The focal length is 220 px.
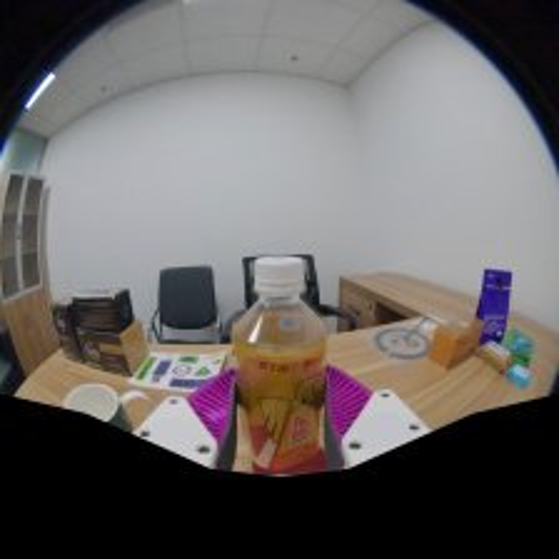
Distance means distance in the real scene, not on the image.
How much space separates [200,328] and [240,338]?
1.277 metres

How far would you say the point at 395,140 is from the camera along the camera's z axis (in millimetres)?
1095

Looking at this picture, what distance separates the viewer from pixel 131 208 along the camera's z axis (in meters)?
1.294

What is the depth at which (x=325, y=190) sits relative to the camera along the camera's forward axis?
5.044 feet

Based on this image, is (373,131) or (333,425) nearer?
(333,425)

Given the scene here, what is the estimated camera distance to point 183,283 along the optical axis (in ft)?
4.173

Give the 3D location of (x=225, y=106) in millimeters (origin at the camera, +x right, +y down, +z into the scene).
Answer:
(-438, -1372, 1278)

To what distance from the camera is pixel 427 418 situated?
201 millimetres

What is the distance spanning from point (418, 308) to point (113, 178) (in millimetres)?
2129

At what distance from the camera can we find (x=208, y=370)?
0.373 m

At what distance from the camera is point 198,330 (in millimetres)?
1468

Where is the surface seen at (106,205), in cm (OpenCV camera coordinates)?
(-140.4, -58.2, 123.7)

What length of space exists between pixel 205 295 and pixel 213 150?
104.1cm

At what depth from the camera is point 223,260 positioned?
4.896ft

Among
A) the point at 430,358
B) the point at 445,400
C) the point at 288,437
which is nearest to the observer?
the point at 288,437

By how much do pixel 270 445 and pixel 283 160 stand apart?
1.654 meters

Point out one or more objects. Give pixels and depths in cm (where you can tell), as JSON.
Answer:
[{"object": "white cup", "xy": [96, 400]}, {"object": "green-and-white paper", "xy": [180, 368], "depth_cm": 37.2}, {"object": "orange box", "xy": [452, 343], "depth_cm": 29.5}, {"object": "blue carton", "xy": [495, 303]}, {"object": "clear bottle", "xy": [280, 350]}, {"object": "wooden table", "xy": [375, 350], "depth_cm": 42.5}]

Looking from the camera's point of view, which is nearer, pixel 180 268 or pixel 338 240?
pixel 180 268
